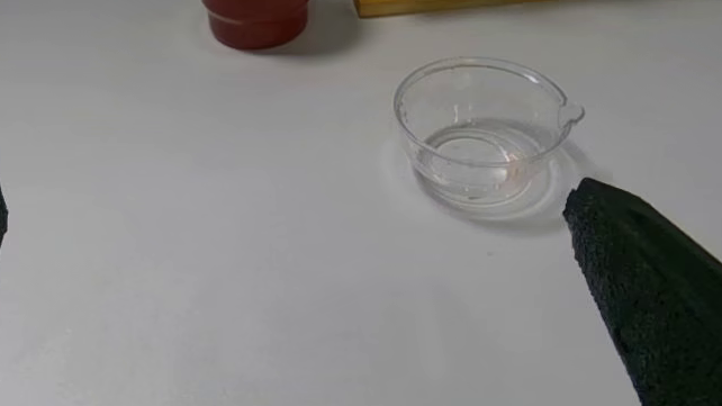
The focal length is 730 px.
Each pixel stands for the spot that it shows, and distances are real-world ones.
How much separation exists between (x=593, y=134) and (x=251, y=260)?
0.21 m

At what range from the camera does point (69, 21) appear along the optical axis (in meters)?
0.52

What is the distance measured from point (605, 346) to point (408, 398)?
0.09 m

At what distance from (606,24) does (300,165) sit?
0.24 metres

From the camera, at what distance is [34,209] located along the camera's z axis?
37.9 cm

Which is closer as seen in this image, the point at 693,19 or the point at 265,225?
the point at 265,225

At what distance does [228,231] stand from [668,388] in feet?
0.96

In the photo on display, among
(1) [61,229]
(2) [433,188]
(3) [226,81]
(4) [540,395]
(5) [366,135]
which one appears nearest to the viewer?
(4) [540,395]

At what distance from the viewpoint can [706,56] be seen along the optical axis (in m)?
0.49

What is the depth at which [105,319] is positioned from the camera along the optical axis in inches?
12.97

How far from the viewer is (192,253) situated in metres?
0.36

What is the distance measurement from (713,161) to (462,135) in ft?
0.42

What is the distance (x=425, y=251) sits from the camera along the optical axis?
0.37 metres

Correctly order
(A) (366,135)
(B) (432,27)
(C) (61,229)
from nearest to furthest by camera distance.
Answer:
(C) (61,229), (A) (366,135), (B) (432,27)

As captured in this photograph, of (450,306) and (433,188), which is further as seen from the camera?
(433,188)

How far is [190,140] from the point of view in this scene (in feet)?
1.40

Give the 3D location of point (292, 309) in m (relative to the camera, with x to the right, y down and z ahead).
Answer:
(-0.033, 0.050, 0.340)

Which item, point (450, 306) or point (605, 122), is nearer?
point (450, 306)

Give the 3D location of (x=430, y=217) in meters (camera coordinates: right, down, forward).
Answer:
(0.033, 0.008, 0.386)

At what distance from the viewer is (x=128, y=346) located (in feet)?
1.05

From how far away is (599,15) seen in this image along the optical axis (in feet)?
1.73

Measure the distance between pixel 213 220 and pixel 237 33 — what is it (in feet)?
0.53

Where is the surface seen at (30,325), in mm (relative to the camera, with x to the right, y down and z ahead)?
(-158, 59, 325)
